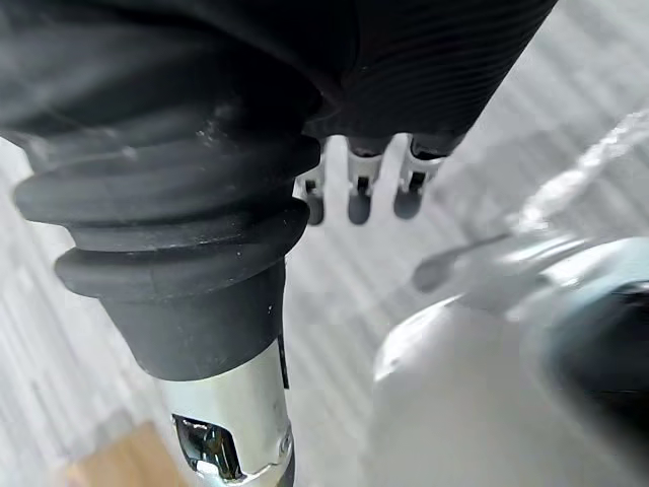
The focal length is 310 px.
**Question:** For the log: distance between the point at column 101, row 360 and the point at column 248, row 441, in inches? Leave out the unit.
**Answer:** 41.3

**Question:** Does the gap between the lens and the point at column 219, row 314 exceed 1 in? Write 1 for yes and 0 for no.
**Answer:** 1

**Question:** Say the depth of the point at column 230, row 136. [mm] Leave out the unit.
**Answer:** 50

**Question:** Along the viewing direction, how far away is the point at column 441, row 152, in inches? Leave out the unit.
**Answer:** 5.6

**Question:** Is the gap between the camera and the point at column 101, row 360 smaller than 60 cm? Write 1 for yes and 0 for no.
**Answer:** 0

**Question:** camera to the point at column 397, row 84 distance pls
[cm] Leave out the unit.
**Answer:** 7.2

